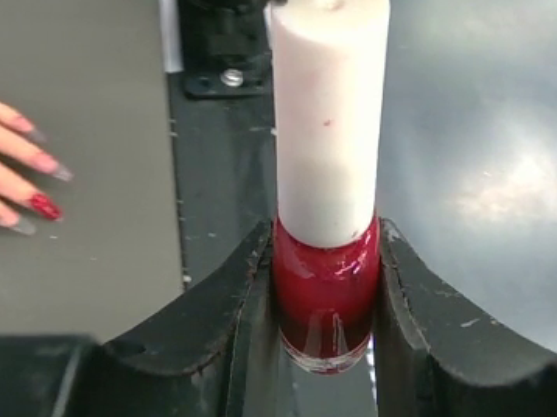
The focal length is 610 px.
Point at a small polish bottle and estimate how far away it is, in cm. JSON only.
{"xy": [333, 19], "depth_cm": 7.3}
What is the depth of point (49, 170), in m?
0.37
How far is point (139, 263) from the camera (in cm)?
38.3
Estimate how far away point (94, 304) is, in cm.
36.5
